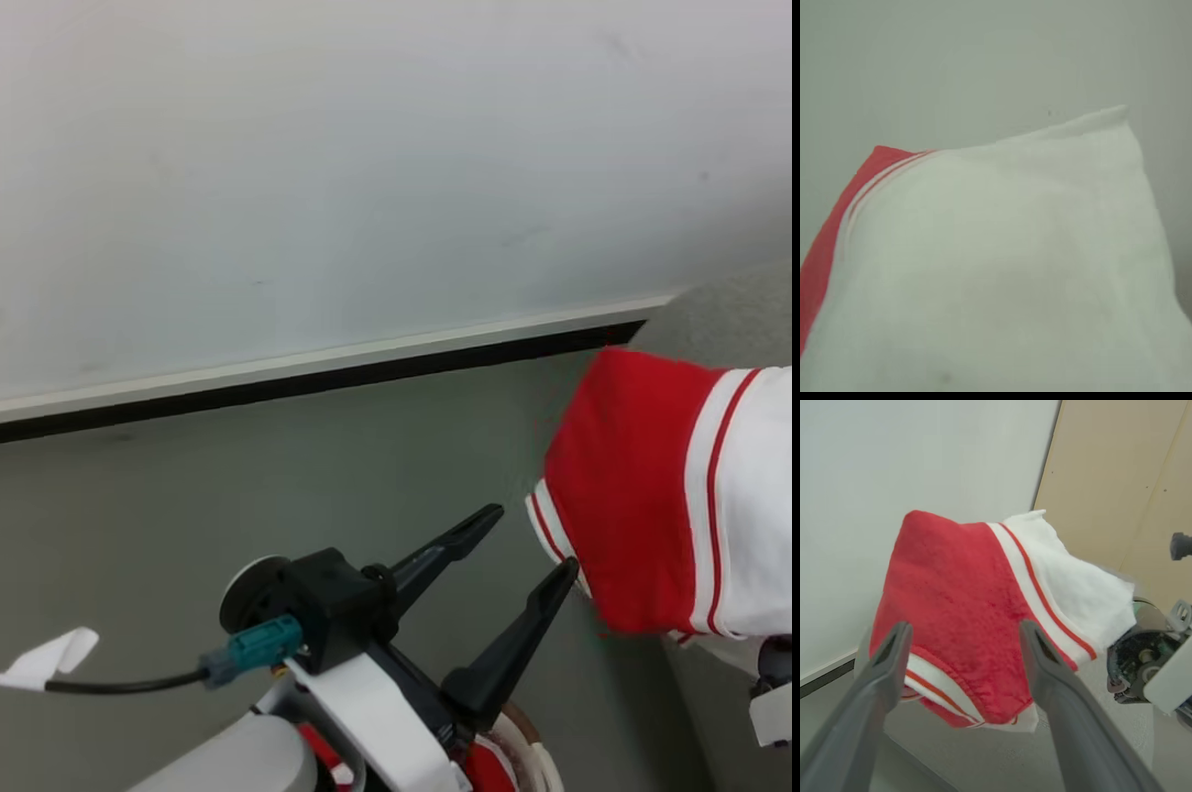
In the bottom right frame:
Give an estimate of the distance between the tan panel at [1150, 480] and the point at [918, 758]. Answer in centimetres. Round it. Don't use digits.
One hundred thirty-eight centimetres.
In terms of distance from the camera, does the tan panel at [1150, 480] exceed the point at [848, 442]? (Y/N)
Y.
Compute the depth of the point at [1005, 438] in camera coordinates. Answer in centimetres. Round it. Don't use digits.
One hundred eighteen centimetres.
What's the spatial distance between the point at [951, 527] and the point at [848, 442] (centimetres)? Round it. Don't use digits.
Fifty-seven centimetres.
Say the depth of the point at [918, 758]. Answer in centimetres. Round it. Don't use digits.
Forty-seven centimetres.
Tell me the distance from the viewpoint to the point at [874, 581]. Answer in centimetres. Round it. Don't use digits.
Seventy-six centimetres.
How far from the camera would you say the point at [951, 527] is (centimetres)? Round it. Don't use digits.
Eighteen centimetres.
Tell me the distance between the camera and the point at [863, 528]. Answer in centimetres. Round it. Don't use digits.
Sixty-seven centimetres.
